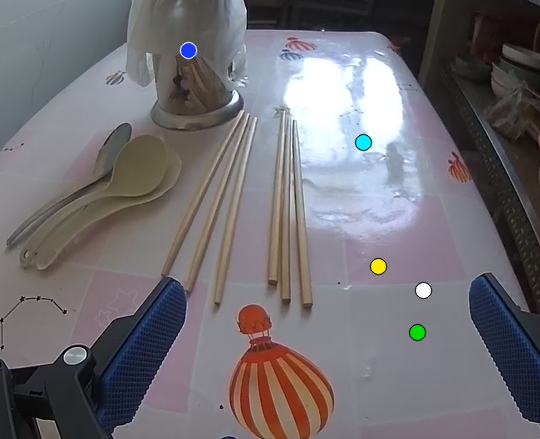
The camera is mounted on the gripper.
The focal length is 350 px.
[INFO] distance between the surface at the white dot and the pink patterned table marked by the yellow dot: 0.039 m
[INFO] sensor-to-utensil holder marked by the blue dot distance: 0.314 m
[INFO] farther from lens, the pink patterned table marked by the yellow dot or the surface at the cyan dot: The surface at the cyan dot
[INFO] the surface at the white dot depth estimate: 0.234 m
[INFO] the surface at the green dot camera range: 0.211 m
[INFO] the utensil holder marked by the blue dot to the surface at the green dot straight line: 0.320 m
